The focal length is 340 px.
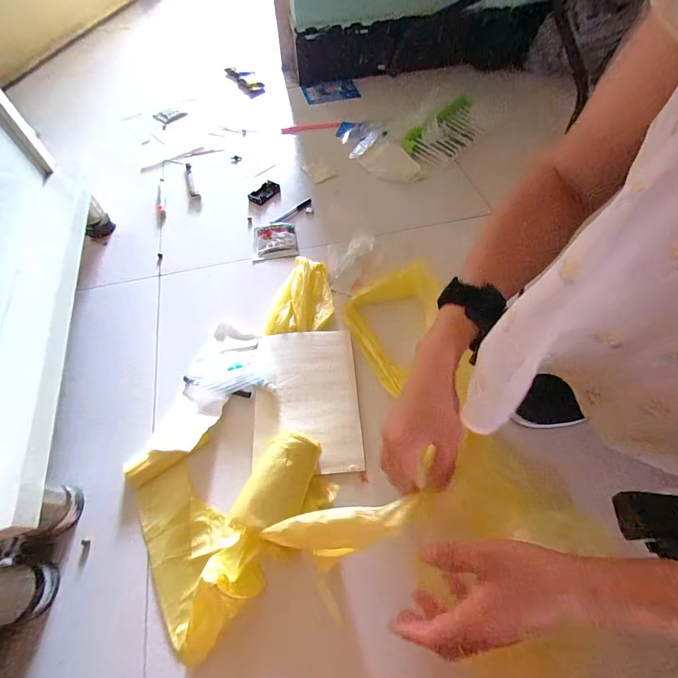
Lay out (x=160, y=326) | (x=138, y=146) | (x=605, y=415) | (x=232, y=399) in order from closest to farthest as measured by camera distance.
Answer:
(x=605, y=415) → (x=232, y=399) → (x=160, y=326) → (x=138, y=146)

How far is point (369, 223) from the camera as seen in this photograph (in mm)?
613

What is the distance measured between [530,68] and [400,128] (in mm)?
406

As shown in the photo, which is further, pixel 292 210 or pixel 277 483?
pixel 292 210

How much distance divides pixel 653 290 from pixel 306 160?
664 mm

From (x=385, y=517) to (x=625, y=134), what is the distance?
355mm

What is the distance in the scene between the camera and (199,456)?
38.8cm

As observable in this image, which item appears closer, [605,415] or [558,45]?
[605,415]

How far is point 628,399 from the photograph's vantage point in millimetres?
248

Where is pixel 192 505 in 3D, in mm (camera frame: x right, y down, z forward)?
(-159, 181, 364)

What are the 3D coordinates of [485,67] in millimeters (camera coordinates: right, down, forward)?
(399, -742, 917)

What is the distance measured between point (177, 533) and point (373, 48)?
1068mm

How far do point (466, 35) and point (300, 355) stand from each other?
3.025ft

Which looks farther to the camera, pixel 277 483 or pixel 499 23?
pixel 499 23

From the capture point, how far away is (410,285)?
1.768ft

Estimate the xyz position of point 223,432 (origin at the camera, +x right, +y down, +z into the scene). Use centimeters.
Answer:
(-13.9, 11.2, 40.4)

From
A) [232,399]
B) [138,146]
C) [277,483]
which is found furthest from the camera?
[138,146]

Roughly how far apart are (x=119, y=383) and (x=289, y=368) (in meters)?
0.352

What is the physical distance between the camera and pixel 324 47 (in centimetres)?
84.3

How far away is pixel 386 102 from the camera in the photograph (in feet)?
2.909

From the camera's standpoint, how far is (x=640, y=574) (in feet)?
0.705

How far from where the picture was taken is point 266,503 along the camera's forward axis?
328mm

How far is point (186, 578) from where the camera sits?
13.07 inches
